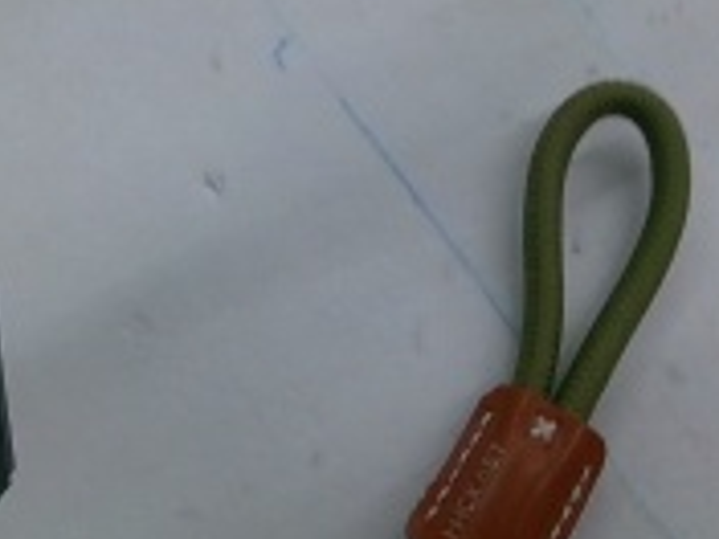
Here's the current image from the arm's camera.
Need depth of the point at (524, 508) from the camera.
approx. 0.147 metres
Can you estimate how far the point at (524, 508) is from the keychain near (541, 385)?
approx. 0.023 metres
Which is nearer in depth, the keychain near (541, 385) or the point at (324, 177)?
the keychain near (541, 385)
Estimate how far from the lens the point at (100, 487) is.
approx. 0.164 metres
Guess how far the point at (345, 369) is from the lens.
approx. 0.170 metres
